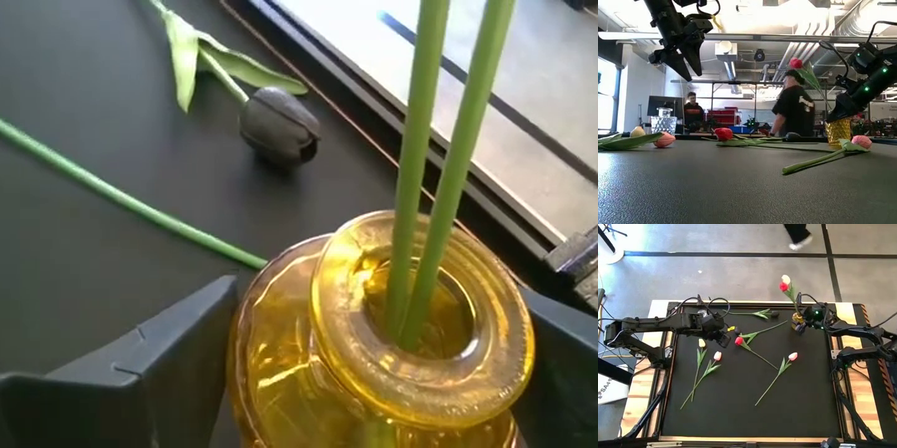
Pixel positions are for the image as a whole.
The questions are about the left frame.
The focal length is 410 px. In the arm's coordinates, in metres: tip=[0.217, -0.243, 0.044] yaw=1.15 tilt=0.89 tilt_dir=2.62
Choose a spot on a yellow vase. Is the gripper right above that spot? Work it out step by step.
Yellow vase: pixel (388, 377)
Where the gripper would land: (366, 292)
Gap right in the image ~ -0.003 m
Gap up in the image ~ -0.027 m
Image right, in the arm's axes = (cos(yaw), sin(yaw)) = (cos(1.15), sin(1.15)) = (0.408, 0.913)
Image up, in the arm's axes = (-sin(yaw), cos(yaw)) = (-0.913, 0.408)
Move = gap right * image right + gap up * image up = -0.003 * (0.408, 0.913) + (-0.027) * (-0.913, 0.408) = (0.023, -0.014) m
Goal = tip + move = (0.217, -0.243) + (0.023, -0.014) = (0.240, -0.257) m
Distance to move = sqrt(0.023**2 + (-0.014)**2) = 0.027 m
Lined up (within 0.02 m)? 0.027 >= 0.02, so no
